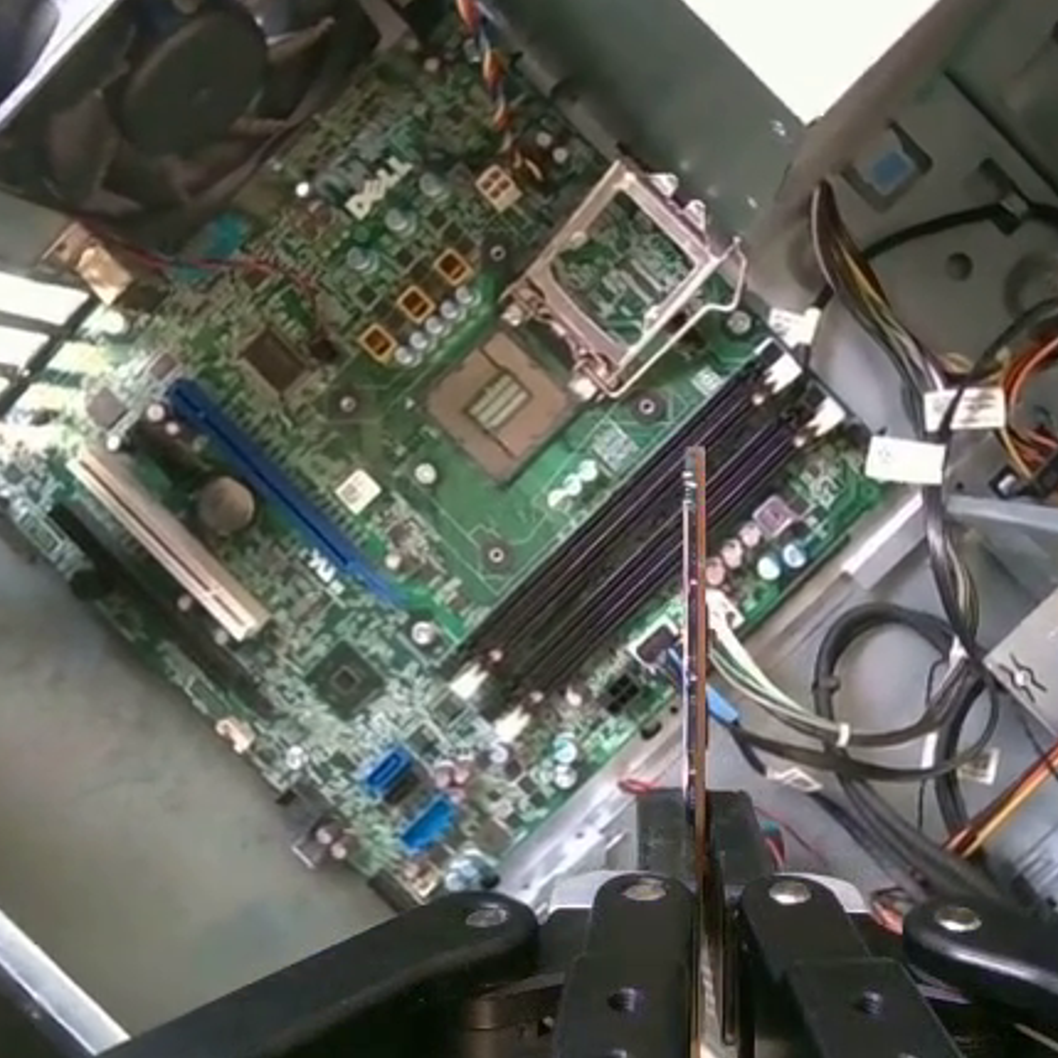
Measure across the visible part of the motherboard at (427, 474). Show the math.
Real span ≈ 24.6 cm
Endpoints: (187, 694), (701, 226)
Span in pixels = √((701 - 187)² + (694 - 226)²) = 695 px
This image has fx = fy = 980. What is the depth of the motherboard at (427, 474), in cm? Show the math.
Distance from the camera = focal length · real span / span in pixels = 980 · 24.6 / 695 = 34.7 cm
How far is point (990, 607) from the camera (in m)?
0.354
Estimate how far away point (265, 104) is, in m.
0.271
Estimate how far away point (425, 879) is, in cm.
35.3
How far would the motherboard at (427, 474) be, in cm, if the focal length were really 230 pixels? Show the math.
Distance from the camera = focal length · real span / span in pixels = 230 · 24.6 / 695 = 8.1 cm
